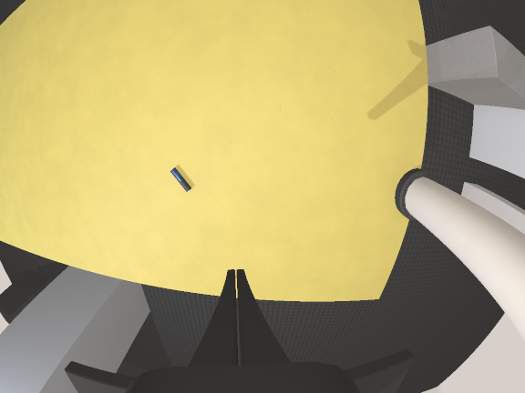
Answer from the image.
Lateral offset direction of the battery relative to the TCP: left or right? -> left
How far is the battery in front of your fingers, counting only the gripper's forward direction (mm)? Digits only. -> 197
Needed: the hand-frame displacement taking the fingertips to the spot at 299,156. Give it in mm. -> 97 to the right; 110 up; 168 forward
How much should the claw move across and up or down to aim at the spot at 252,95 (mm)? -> 25 to the right; 196 up
